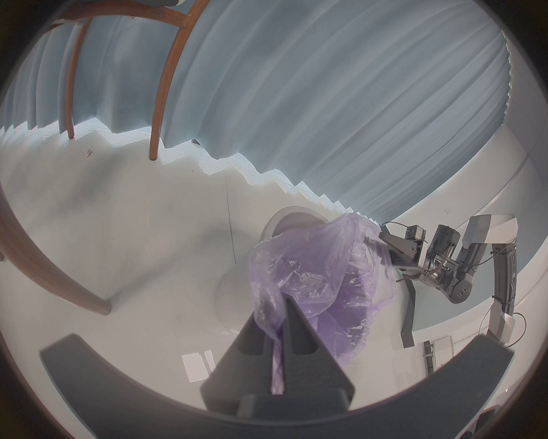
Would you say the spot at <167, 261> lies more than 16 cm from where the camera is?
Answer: Yes.
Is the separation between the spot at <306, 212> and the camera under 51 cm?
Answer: Yes.
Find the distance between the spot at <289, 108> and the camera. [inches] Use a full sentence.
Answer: The camera is separated from the spot at <289, 108> by 17.4 in.
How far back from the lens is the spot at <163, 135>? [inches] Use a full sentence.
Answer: Seen from the camera, the spot at <163, 135> lies at a depth of 14.0 in.
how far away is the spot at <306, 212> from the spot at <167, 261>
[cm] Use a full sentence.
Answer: The spot at <167, 261> and the spot at <306, 212> sit about 30.1 cm from each other.
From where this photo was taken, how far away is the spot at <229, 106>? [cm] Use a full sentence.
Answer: Looking through the camera, the spot at <229, 106> is about 37.0 cm away.
